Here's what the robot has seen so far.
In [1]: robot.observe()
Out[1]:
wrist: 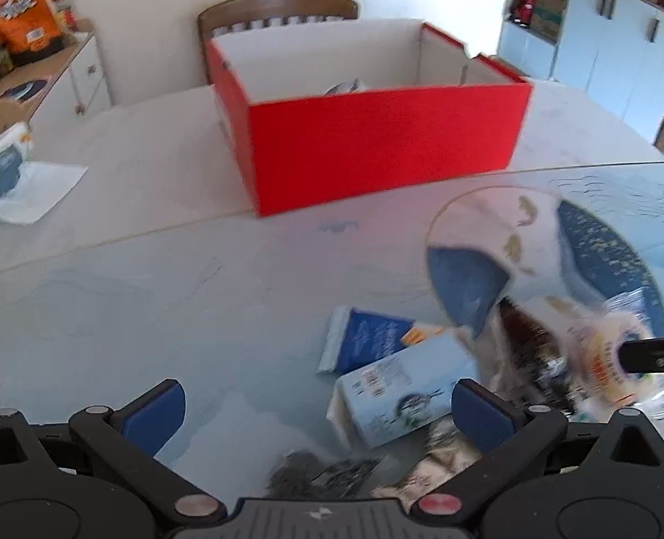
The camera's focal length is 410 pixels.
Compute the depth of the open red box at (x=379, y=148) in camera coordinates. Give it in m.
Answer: That's 0.338 m.
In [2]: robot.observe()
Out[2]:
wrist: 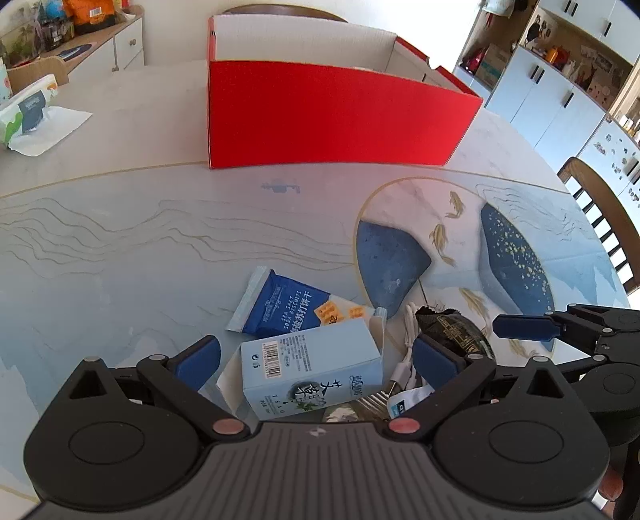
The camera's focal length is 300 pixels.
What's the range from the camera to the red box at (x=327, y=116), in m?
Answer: Depth: 0.237 m.
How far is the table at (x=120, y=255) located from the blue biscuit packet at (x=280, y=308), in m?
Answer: About 0.131 m apart.
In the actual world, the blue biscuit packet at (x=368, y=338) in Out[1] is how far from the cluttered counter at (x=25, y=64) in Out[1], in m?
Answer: 1.027 m or so.
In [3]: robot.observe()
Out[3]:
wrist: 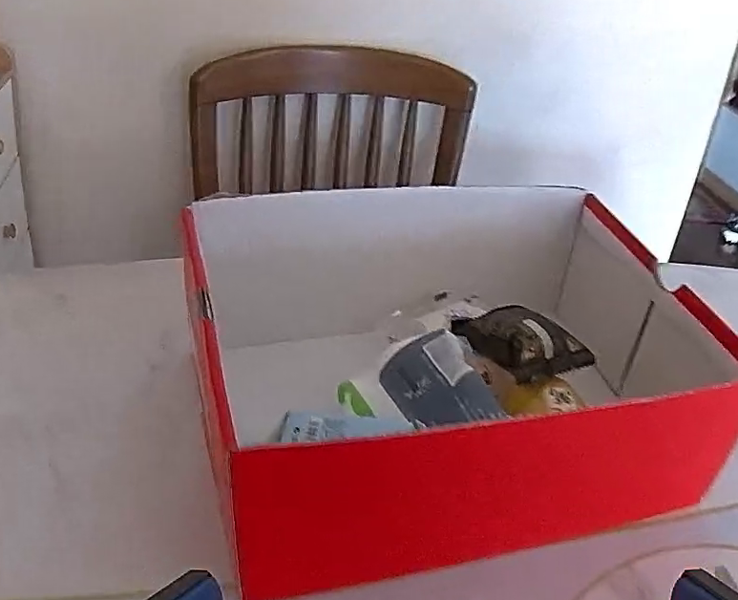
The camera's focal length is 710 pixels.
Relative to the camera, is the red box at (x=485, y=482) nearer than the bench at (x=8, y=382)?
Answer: yes
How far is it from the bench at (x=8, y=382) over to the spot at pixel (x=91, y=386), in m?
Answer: It's about 0.061 m.
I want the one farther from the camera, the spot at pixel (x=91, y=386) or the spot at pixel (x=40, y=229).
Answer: The spot at pixel (x=40, y=229) is deeper.
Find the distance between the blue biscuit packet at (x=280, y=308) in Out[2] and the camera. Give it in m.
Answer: I'd say 0.182 m.
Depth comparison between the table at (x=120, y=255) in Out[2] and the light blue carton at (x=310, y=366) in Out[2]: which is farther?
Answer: The table is the more distant one.
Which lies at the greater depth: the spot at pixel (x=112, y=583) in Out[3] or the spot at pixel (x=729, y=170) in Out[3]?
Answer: The spot at pixel (x=729, y=170) in Out[3] is deeper.
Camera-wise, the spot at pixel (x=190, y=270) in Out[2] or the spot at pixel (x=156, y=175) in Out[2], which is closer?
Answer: The spot at pixel (x=190, y=270) in Out[2] sits closer.
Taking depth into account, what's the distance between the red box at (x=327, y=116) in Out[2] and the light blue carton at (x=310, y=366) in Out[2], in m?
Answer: Straight line: 0.204 m.
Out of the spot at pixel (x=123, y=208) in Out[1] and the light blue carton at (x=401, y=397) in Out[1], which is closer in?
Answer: The light blue carton at (x=401, y=397) in Out[1] is nearer.
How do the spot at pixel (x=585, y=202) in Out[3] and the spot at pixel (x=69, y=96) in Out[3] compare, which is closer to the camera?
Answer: Pretty sure it's the spot at pixel (x=585, y=202) in Out[3].
